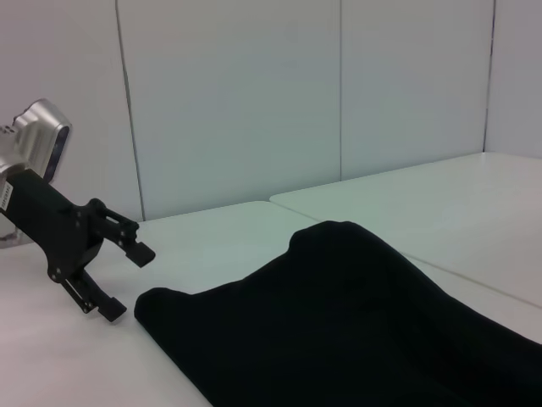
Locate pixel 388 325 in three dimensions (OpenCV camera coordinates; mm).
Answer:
(98, 105, 449)

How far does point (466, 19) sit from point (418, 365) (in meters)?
0.876

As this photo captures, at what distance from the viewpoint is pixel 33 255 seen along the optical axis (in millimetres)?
668

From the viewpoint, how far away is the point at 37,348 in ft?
1.460

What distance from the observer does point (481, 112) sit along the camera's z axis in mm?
1146

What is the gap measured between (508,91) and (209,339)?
3.051 ft

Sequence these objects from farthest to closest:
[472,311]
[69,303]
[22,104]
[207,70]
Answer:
[207,70]
[22,104]
[69,303]
[472,311]

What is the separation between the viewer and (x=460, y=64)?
1077mm

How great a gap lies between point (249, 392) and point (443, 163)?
0.859m

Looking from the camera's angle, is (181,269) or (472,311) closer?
(472,311)

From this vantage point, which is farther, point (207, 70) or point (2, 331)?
point (207, 70)

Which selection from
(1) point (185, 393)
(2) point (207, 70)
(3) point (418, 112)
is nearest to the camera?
(1) point (185, 393)

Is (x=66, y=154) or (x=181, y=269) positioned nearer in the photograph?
(x=181, y=269)

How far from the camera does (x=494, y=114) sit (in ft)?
3.731

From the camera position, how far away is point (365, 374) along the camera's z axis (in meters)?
0.380

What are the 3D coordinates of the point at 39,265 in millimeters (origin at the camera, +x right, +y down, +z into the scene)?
(-288, 75, 631)

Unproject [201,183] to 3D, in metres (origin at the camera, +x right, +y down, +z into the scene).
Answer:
(-0.122, -0.035, 0.843)

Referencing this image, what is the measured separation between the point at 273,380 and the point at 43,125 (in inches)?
13.70

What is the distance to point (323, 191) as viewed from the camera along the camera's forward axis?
917mm

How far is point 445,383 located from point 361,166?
68.1cm

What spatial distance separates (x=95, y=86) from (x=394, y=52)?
0.558 m

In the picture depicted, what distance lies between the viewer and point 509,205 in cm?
77.9

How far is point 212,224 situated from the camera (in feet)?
2.487
